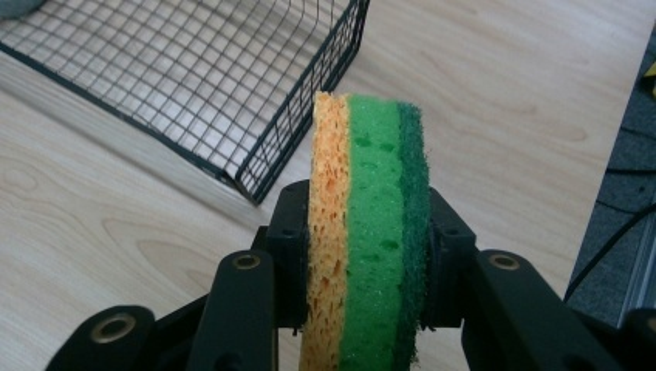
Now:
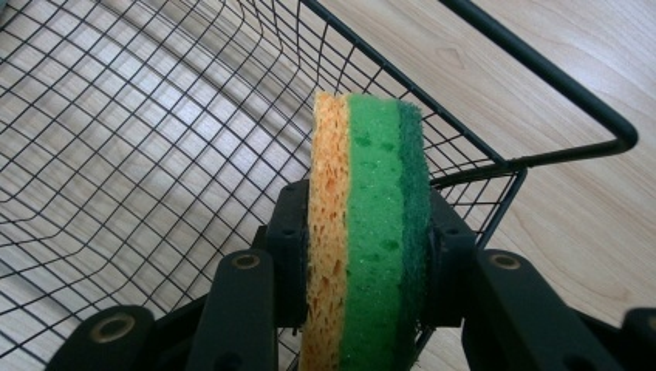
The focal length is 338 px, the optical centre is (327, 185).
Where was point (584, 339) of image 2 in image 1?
on the gripper
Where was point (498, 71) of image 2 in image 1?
out of view
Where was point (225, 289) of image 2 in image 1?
on the gripper
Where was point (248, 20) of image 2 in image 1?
out of view
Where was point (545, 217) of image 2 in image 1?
[456, 59]
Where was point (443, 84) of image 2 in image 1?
out of view
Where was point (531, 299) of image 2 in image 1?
on the gripper
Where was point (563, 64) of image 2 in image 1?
out of view
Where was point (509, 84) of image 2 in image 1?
out of view
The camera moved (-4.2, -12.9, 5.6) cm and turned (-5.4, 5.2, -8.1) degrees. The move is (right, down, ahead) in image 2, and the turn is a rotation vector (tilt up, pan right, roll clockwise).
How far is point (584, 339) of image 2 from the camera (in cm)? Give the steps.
Match in image 1: it moves with the camera, so can't triangulate
Depth ≈ 5.1 cm
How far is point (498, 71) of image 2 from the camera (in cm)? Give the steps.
Match in image 1: out of view, so can't triangulate
Depth ≈ 21.2 cm
